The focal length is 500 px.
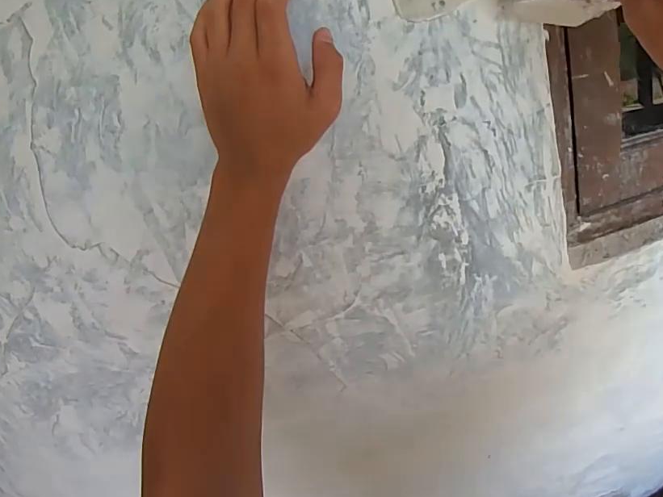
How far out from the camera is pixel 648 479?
2.434 feet

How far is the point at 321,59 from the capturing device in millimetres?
316

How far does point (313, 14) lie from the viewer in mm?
324

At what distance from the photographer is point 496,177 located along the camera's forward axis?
0.399 m

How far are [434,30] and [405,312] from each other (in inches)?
10.03

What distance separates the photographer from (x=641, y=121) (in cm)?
42.4

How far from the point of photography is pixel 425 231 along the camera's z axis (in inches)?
16.50

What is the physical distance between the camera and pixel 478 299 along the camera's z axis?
0.460 m

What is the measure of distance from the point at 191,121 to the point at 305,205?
0.374ft

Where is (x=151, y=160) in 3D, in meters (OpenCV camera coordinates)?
(-0.145, -0.065, 0.369)

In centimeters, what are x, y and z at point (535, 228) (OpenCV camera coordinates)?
(18.6, -1.8, 42.6)

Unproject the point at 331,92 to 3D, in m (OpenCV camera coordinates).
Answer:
(-0.004, -0.103, 0.321)

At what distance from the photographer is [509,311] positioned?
18.56 inches

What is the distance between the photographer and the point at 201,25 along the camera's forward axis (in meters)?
0.302
